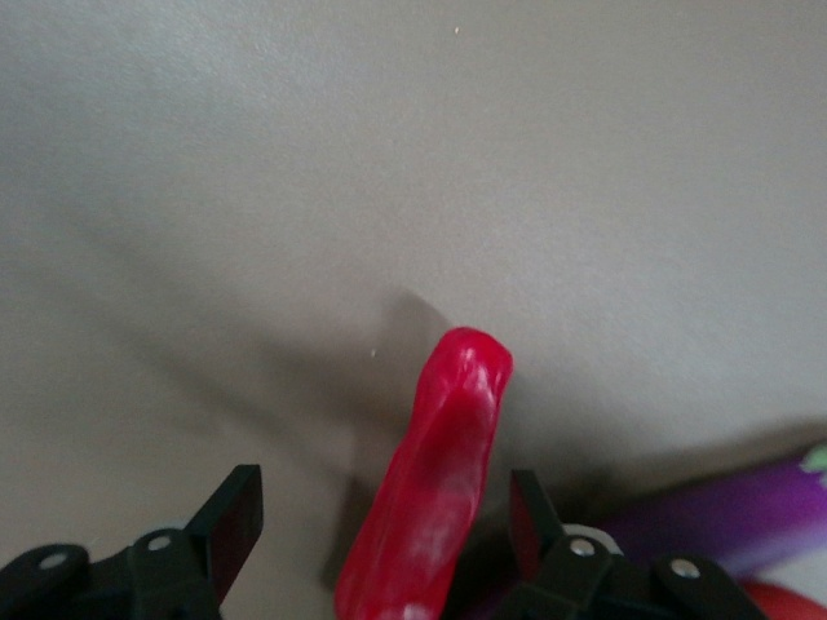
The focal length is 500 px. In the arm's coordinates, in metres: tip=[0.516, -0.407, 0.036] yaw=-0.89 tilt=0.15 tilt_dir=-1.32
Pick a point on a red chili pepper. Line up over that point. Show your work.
Red chili pepper: at (397, 574)
Going straight down, the gripper lands at: (385, 497)
Error right in the image ≈ 0.003 m
Error up in the image ≈ -0.025 m
Image right, in the arm's axes = (cos(yaw), sin(yaw)) = (cos(-0.89), sin(-0.89)) = (0.629, -0.777)
Image up, in the arm's axes = (-sin(yaw), cos(yaw)) = (0.777, 0.629)
Move = error right × image right + error up × image up = 0.003 × (0.629, -0.777) + (-0.025) × (0.777, 0.629) = (-0.018, -0.018) m
Target = tip + move = (0.516, -0.407) + (-0.018, -0.018) = (0.498, -0.425) m
Distance to move = √((-0.018)² + (-0.018)²) = 0.025 m
Lined up before the move (within 0.02 m)? 0.025 ≥ 0.02, so no
